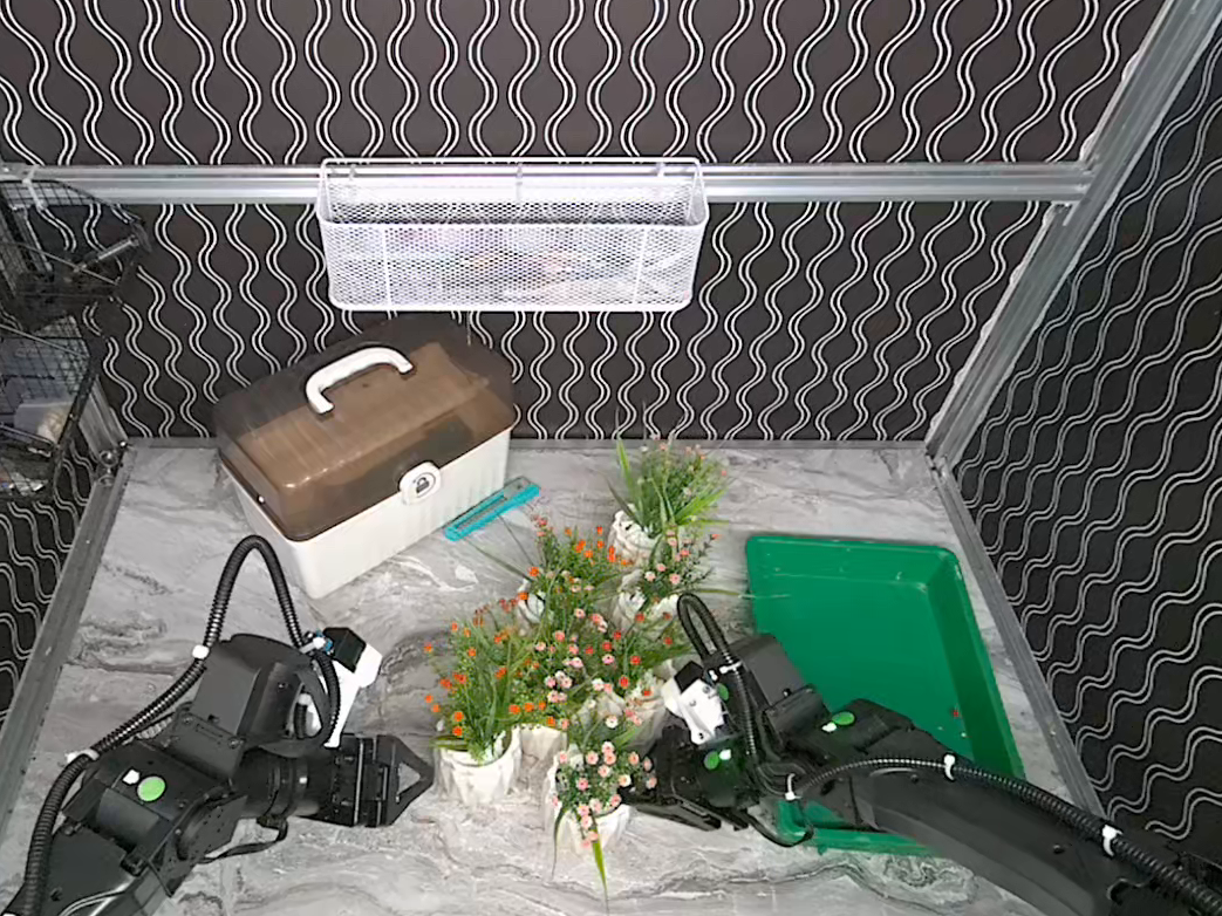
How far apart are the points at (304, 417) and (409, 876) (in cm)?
49.5
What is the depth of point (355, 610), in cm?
105.5
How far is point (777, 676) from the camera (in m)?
0.69
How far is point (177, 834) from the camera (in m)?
0.51
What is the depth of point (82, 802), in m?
0.51
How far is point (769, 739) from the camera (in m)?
0.67
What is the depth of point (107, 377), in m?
1.18
